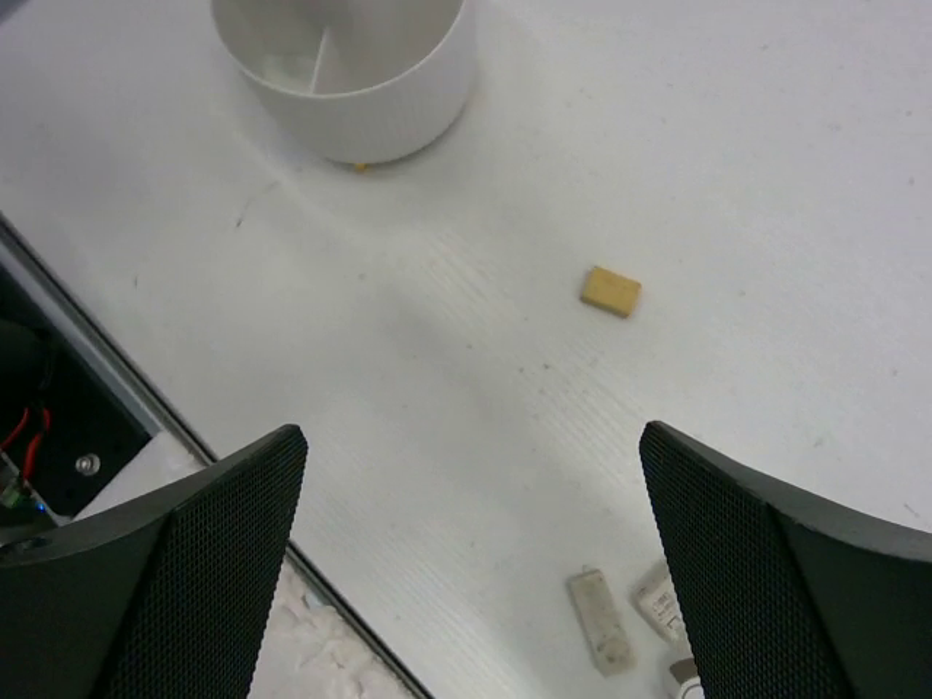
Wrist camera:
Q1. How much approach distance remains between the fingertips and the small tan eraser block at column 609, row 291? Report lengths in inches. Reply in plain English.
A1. 7.0 inches.

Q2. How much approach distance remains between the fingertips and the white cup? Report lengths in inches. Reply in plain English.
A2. 9.9 inches.

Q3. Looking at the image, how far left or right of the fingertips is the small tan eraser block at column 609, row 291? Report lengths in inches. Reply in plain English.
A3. Roughly 3.3 inches right.

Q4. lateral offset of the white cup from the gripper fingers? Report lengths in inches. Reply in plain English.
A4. My estimate is 2.5 inches left.

